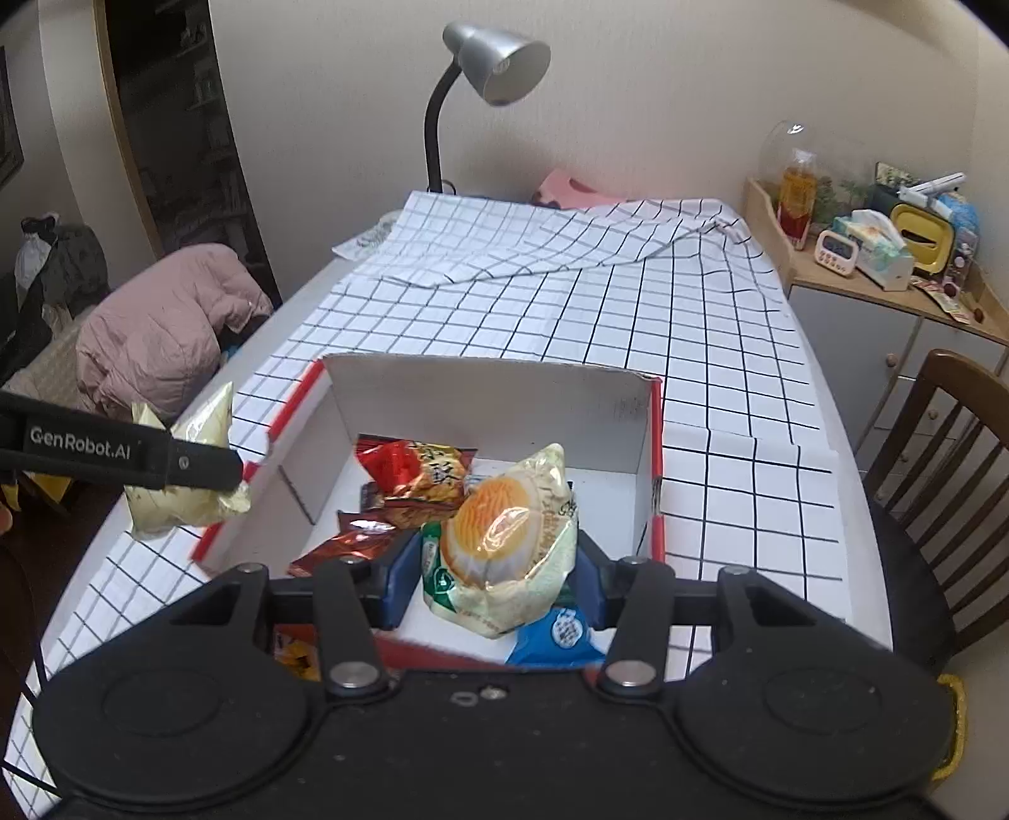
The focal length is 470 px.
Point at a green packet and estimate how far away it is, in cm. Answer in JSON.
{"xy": [495, 565], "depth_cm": 12.2}
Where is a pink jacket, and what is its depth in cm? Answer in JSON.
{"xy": [149, 342], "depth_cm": 83.8}
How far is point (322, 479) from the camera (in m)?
0.399
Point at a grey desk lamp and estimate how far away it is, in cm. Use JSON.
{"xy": [502, 64], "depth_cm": 53.8}
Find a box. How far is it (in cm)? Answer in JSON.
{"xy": [502, 408], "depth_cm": 38.5}
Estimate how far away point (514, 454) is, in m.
0.418
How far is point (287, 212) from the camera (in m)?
1.109
